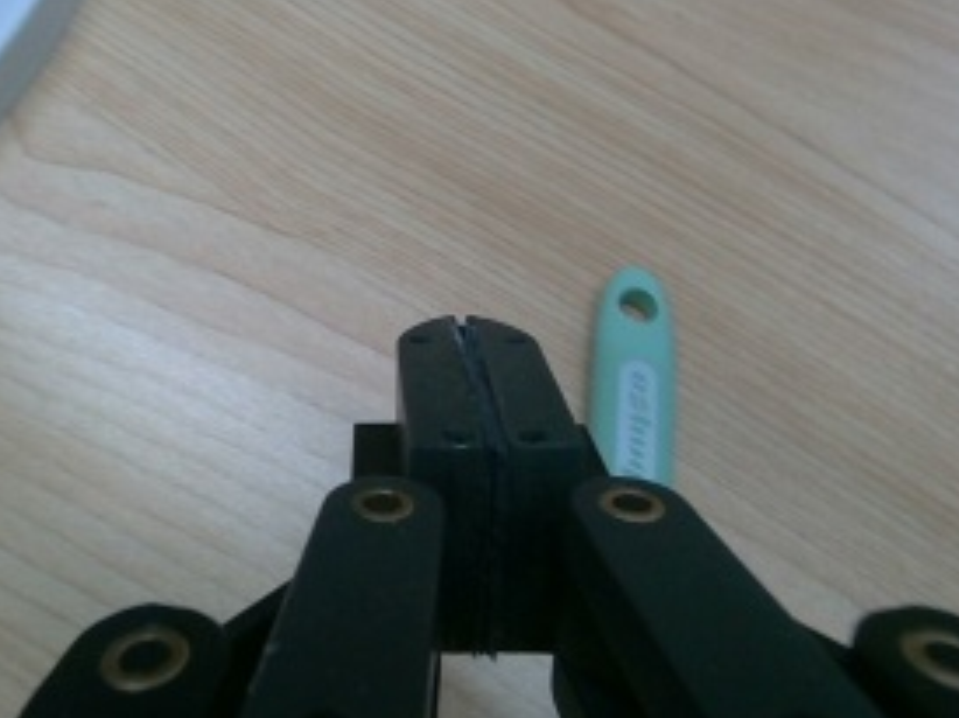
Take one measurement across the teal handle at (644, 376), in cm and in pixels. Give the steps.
Physical span ≈ 1.5 cm
Edge pixels: (593, 376), (673, 376)
Span in the image = 673 - 593 = 80 px
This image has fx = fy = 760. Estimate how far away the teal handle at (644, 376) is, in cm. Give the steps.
Distance = focal length * physical span / span in the image = 760 * 1.5 / 80 = 14.2 cm
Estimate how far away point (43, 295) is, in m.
0.14
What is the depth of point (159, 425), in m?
0.14
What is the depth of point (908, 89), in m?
0.17
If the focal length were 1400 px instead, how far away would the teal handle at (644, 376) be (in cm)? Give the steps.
Distance = focal length * physical span / span in the image = 1400 * 1.5 / 80 = 26.2 cm
